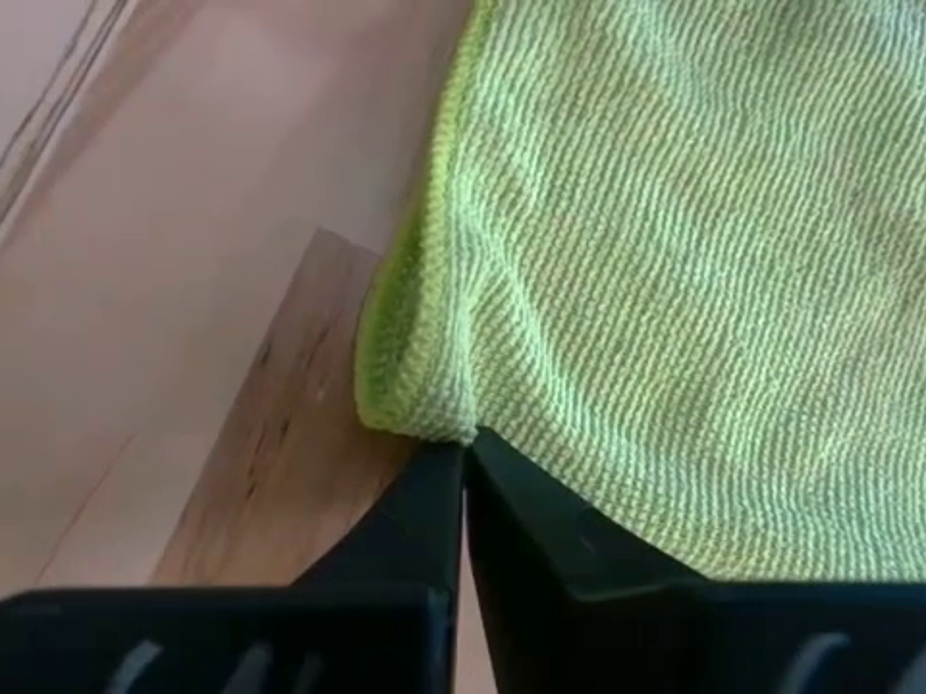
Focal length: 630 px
Side offset from my fingertips to the lime green microfiber towel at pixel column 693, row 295?
1: left by 43 millimetres
2: right by 43 millimetres
2

Camera distance of the lime green microfiber towel?
1: 39 millimetres
2: 115 millimetres
3: 67 millimetres
2

